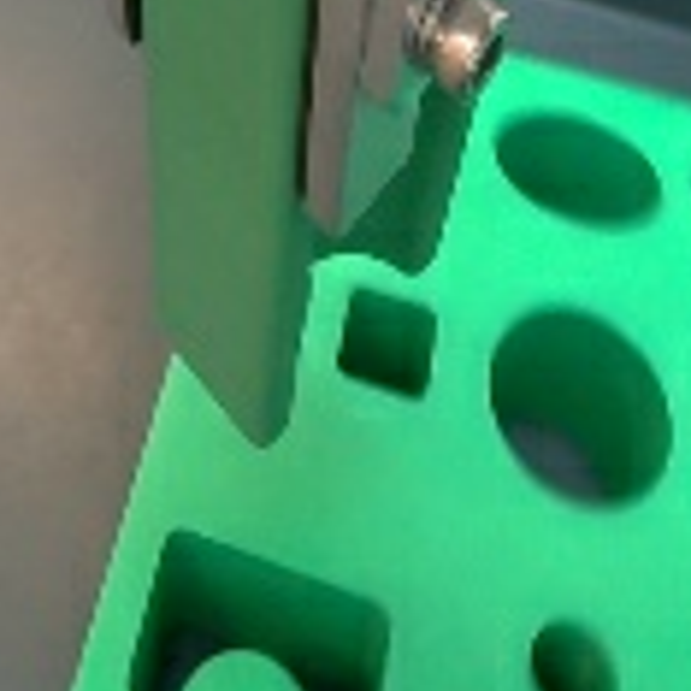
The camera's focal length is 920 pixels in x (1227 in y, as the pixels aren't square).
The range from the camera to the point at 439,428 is 27.7 cm.
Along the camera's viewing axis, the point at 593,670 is 25.9 cm out.
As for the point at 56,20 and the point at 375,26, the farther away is the point at 56,20.
